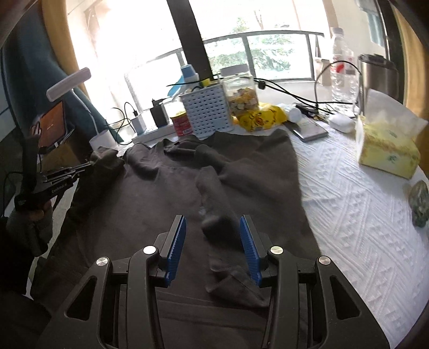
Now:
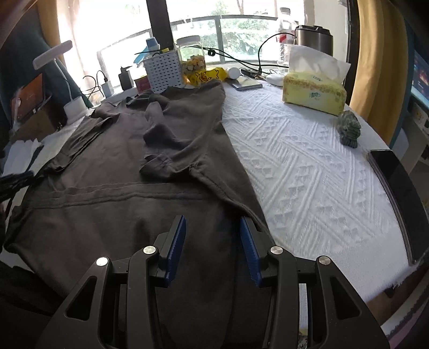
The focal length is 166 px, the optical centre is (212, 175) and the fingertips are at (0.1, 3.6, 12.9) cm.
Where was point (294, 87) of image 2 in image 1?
[373, 149]
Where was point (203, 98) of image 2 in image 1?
[271, 163]
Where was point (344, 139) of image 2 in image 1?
[417, 221]
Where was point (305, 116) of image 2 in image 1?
[383, 188]
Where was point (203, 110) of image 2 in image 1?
[277, 189]
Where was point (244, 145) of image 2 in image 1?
[332, 248]
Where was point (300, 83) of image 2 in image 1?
[380, 144]
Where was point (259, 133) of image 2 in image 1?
[345, 226]
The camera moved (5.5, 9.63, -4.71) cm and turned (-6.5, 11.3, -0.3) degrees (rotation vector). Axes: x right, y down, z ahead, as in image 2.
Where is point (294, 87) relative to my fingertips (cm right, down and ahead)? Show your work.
In image 1: (373, 149)
Lens distortion: too large to triangulate
Depth by eye ≈ 23.1 cm
Right of the camera ≈ 14.1 cm
Down from the camera ≈ -15.1 cm
Offset = (right, down, depth) - fingertips = (14.1, -15.1, 23.1) - (0.1, 3.6, 12.9) = (14.0, -18.7, 10.2) cm
If I closed now, would that point be between the fingertips? no
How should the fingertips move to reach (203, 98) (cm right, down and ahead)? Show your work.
In image 1: (271, 163)
Lens distortion: too large to triangulate
Depth by eye ≈ 27.5 cm
Right of the camera ≈ -1.7 cm
Down from the camera ≈ -13.8 cm
Offset = (right, down, depth) - fingertips = (-1.7, -13.8, 27.5) - (0.1, 3.6, 12.9) = (-1.8, -17.4, 14.6) cm
If I closed now, would that point be between the fingertips? no
